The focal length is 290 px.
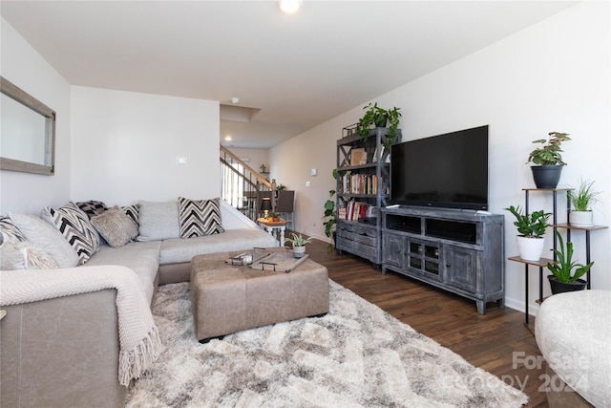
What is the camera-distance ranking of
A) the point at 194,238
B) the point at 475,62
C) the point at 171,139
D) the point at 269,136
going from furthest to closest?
1. the point at 269,136
2. the point at 171,139
3. the point at 194,238
4. the point at 475,62

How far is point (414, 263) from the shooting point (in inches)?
117

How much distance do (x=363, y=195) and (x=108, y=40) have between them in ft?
10.1

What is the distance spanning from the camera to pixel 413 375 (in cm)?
152

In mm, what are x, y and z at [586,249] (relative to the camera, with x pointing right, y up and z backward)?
(1853, -302, -1917)

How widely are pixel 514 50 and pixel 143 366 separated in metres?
3.33

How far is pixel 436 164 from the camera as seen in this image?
2.93 m

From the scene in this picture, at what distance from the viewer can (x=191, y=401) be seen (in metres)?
1.33

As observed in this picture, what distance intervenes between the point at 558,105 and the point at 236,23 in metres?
2.52

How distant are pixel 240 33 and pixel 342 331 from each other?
2.43 metres

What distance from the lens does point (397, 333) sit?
1952mm

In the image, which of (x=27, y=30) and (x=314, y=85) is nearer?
(x=27, y=30)

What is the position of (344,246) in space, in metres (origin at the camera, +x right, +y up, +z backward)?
(0.56, -0.61, -4.21)

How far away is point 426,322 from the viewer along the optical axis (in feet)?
7.07

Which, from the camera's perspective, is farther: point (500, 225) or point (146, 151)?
point (146, 151)

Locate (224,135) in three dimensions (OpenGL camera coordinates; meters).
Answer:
(-1.97, 1.68, -7.10)

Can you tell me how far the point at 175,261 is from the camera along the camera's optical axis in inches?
111

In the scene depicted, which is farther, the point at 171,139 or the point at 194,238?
the point at 171,139

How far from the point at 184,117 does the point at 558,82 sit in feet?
13.2

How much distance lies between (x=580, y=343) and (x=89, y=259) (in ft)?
9.50

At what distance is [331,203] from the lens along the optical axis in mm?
4816

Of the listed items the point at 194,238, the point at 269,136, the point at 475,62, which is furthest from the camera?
the point at 269,136

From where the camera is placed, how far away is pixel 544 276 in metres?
2.30
